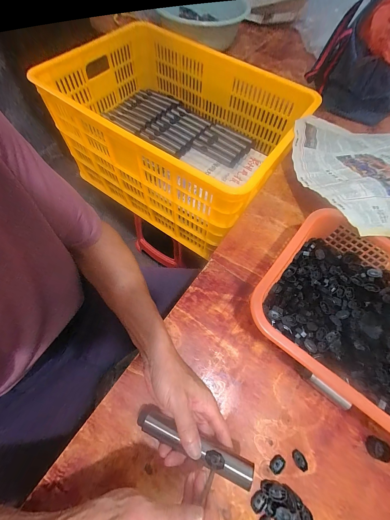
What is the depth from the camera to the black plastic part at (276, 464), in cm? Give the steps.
Edges: (283, 458), (271, 471)
Physical size across the line of sight ≈ 2.5 cm
Size in pixels = √((283 - 271)² + (471 - 458)²) = 18 px
Focal length ≈ 220 px
Depth = focal length × physical size / size in pixels = 220 × 2.5 / 18 = 30.6 cm
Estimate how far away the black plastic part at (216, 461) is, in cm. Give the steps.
Edges: (214, 450), (214, 470)
Physical size across the line of sight ≈ 2.5 cm
Size in pixels = 470 - 450 = 20 px
Depth = focal length × physical size / size in pixels = 220 × 2.5 / 20 = 27.5 cm
